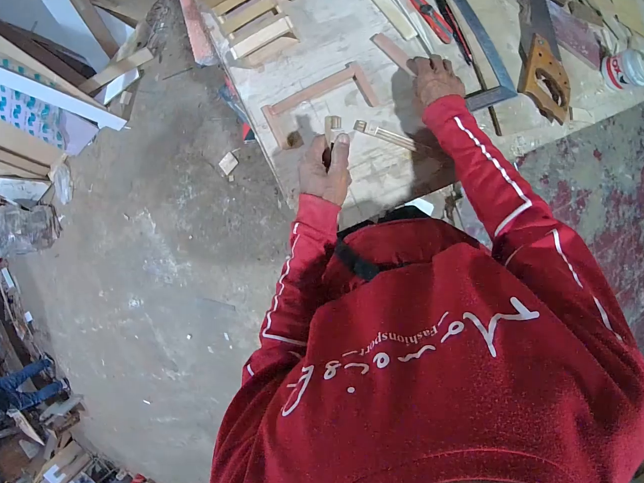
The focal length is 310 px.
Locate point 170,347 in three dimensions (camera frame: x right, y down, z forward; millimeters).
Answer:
(-956, 679, 1698)

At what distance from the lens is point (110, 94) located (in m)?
1.317

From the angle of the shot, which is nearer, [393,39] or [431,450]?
[431,450]

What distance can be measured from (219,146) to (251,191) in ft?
0.890

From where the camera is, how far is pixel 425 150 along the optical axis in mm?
512

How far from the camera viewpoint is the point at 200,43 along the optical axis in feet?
1.977

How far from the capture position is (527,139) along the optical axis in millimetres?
468

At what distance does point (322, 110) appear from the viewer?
1.716 ft

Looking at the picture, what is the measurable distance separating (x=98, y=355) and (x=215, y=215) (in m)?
1.743

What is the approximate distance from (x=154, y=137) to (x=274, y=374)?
153.8 cm

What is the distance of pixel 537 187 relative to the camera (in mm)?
1016

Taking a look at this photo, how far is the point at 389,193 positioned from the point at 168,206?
1.297 meters

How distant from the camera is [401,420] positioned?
0.550 ft

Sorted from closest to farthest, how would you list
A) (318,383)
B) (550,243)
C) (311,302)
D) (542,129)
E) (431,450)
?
(431,450)
(318,383)
(550,243)
(311,302)
(542,129)

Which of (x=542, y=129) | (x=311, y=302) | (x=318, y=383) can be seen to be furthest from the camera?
(x=542, y=129)

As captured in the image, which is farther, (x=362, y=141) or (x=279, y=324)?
(x=362, y=141)

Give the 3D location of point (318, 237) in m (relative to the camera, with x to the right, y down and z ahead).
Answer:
(-0.004, -0.006, 0.403)

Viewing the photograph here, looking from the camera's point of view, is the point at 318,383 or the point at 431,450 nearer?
the point at 431,450

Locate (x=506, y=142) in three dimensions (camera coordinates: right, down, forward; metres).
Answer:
(0.342, -0.180, 0.474)

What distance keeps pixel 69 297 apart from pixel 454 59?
2.849 metres

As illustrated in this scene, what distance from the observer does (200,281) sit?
4.923 feet

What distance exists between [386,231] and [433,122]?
18.8 cm

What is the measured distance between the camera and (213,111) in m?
1.296
